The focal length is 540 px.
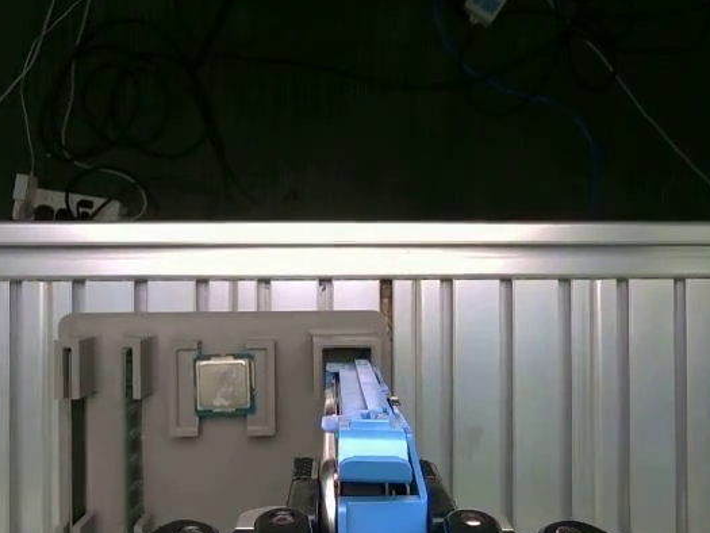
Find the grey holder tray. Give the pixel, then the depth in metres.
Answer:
(265,471), 0.331 metres

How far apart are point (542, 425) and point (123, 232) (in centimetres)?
30.2

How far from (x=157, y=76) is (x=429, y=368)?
41.94 inches

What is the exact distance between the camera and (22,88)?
3.760ft

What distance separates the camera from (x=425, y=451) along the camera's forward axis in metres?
0.349

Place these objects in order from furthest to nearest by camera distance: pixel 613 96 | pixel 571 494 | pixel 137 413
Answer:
pixel 613 96
pixel 571 494
pixel 137 413

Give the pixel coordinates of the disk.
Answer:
(367,479)

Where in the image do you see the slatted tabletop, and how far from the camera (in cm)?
(578, 403), 35.8 cm

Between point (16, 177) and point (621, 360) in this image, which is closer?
point (621, 360)

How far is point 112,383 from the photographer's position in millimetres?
323

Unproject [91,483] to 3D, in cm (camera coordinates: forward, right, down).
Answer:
(32.2, -16.4, 13.5)

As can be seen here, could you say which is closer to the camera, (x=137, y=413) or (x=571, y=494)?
(x=137, y=413)

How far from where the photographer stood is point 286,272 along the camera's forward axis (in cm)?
34.6

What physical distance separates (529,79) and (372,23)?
0.376 meters

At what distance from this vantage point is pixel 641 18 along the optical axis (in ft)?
4.101

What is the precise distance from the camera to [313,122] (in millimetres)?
1188

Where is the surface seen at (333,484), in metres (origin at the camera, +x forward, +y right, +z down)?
(0.133, -0.005, 0.055)

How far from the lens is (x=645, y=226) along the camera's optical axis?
0.365 meters

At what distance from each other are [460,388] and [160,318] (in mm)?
198

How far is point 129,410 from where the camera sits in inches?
12.29
